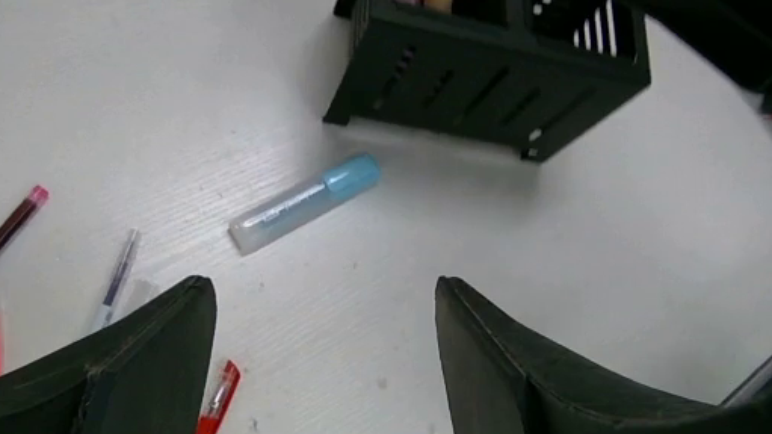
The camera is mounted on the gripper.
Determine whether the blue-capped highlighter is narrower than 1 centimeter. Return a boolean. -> false
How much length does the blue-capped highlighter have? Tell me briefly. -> Roughly 11.5 centimeters at its longest.
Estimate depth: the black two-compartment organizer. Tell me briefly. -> Its depth is about 35.4 centimeters.
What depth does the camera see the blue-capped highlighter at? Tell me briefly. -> The blue-capped highlighter sits about 41.6 centimeters away.
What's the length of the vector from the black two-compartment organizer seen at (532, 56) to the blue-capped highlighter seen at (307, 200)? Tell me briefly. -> approx 17.4 centimeters
